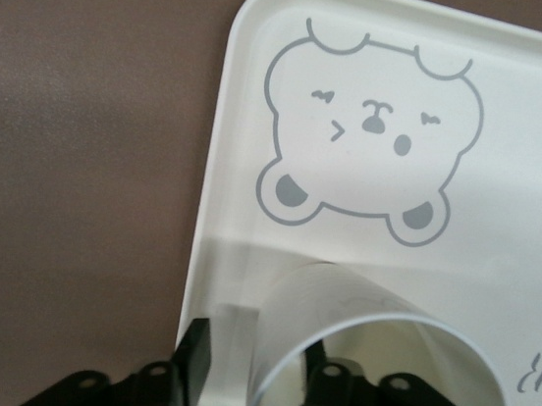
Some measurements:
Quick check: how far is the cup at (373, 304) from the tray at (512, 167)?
~11.2 centimetres
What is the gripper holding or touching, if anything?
Apparently the white cup, by its rim
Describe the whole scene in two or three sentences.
A white tray printed with a grey cartoon bear face lies on a plain brown surface. A pale cup is at the bottom of the view, with its open rim facing the camera. Black gripper fingers reach in from the bottom edge, one of them inside the cup's opening.
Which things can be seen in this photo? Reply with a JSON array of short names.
["white tray", "white cup", "black gripper fingers", "brown surface"]
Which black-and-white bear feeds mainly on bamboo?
The giant panda
